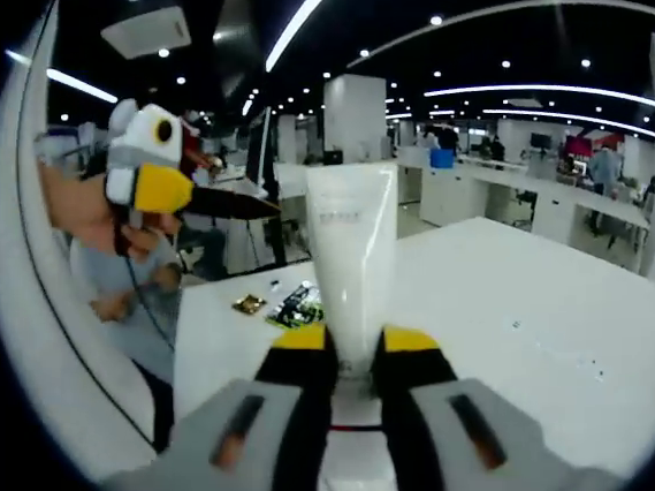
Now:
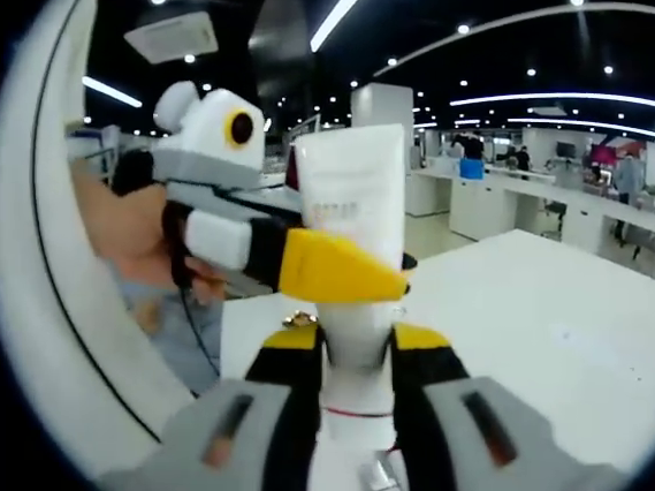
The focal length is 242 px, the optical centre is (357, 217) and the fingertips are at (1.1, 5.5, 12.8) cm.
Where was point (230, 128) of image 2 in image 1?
[157, 131]
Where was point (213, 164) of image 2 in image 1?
[147, 155]
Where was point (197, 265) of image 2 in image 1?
[132, 240]
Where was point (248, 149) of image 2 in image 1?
[169, 145]
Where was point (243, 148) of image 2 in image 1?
[166, 144]
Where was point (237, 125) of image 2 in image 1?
[161, 128]
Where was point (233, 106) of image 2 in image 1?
[158, 116]
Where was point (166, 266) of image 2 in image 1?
[110, 237]
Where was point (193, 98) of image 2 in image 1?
[130, 111]
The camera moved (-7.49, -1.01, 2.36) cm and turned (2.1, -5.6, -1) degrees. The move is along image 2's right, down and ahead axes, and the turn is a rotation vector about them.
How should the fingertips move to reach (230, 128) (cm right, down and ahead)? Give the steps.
Same point in image 1: (157, 131)
Lens distortion: too large to triangulate
Depth by eye ≈ 14.1 cm
Right of the camera ≈ -8.7 cm
Down from the camera ≈ -6.1 cm
Offset = (right, down, depth) - fingertips = (-8.7, -6.1, 14.1) - (1.1, 5.5, 12.8) = (-9.8, -11.6, 1.3) cm
Is that point where the fingertips would close? no
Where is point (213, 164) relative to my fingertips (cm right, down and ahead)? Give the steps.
Same point in image 1: (147, 155)
Lens distortion: too large to triangulate
Depth by eye ≈ 13.7 cm
Right of the camera ≈ -9.5 cm
Down from the camera ≈ -3.5 cm
Offset = (right, down, depth) - fingertips = (-9.5, -3.5, 13.7) - (1.1, 5.5, 12.8) = (-10.6, -9.0, 0.9) cm
Is that point where the fingertips would close? no
